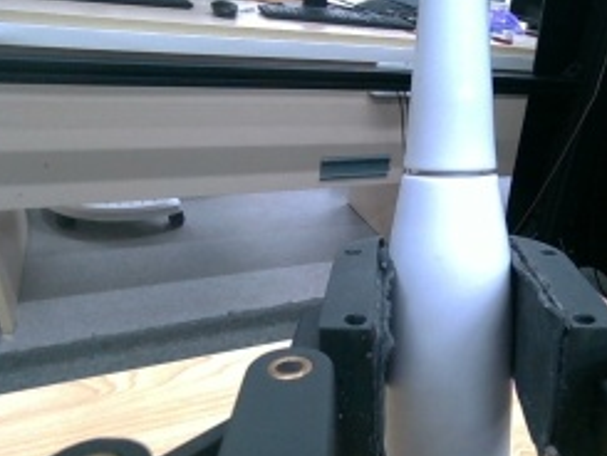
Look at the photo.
From the camera, how far is the toothbrush @ (454, 301)?
A. 4.9 cm B. 2.7 cm C. 8.9 cm D. 16.1 cm
Answer: C.
Of the two, pixel (585, 402) and pixel (90, 95), which is closest to the camera?
A. pixel (585, 402) B. pixel (90, 95)
Answer: A.
Tell me how far into the scene pixel (8, 100) sits, measured from the camera.
A. 117.4 cm B. 66.6 cm
Answer: A.
Tell me how far it is between the toothbrush @ (454, 301) and pixel (90, 95).
A. 259.6 cm B. 124.5 cm
Answer: B.
Is pixel (117, 335) more in the foreground than pixel (467, 60)?
A. Yes B. No
Answer: B.
